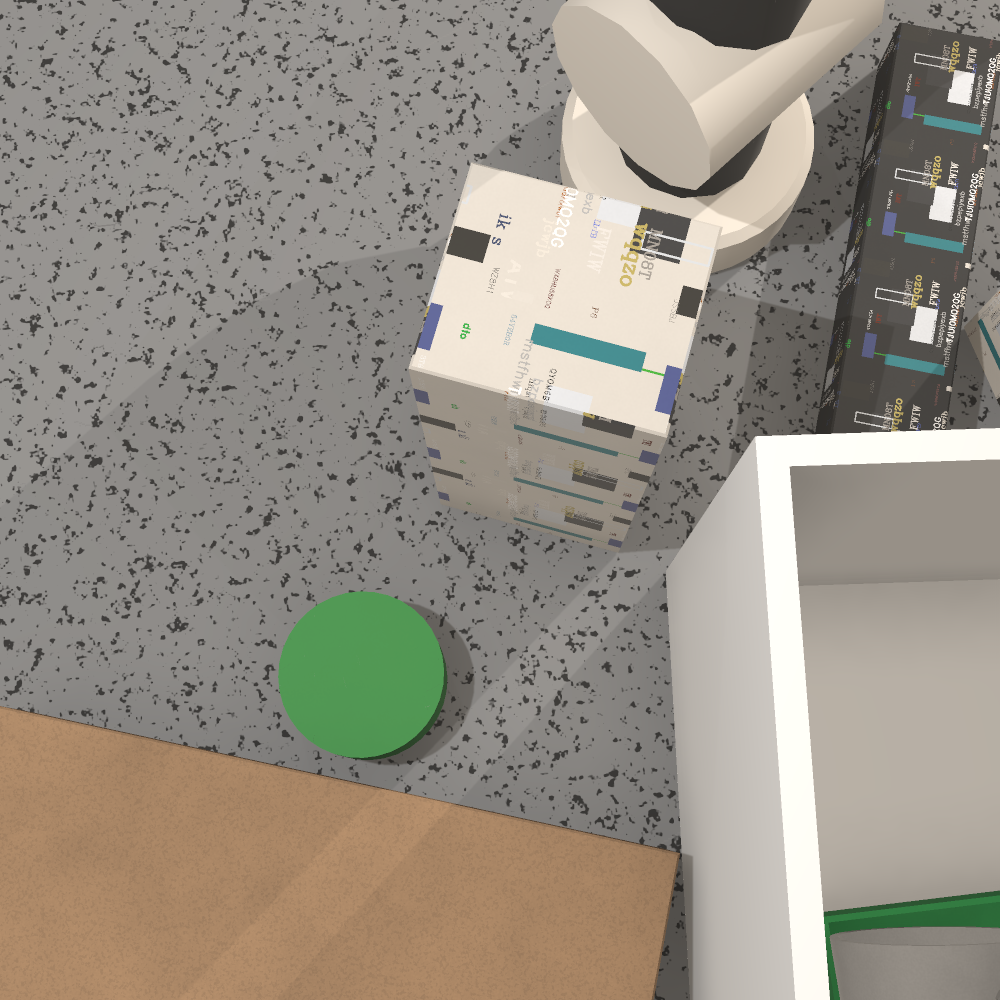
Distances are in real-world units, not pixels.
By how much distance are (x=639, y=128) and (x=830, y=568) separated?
0.577 feet

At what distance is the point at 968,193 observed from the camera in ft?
1.896

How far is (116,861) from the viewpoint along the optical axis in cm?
51.7

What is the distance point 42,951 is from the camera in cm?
51.1

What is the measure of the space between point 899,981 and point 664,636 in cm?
15.9

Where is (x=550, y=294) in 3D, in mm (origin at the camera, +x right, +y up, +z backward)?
(14, 58, -411)

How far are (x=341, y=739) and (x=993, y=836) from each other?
0.836 ft

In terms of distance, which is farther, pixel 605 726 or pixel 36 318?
pixel 36 318

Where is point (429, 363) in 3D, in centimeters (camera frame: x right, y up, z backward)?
(-2.0, 3.8, -40.7)

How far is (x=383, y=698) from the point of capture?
1.795 feet

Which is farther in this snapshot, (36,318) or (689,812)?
(36,318)

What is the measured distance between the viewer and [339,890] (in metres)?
0.514

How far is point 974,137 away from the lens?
1.913 feet

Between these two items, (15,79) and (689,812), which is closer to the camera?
(689,812)

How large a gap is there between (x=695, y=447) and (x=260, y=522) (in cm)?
18.1

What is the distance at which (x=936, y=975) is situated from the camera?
480 millimetres

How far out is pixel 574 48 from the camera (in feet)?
1.667
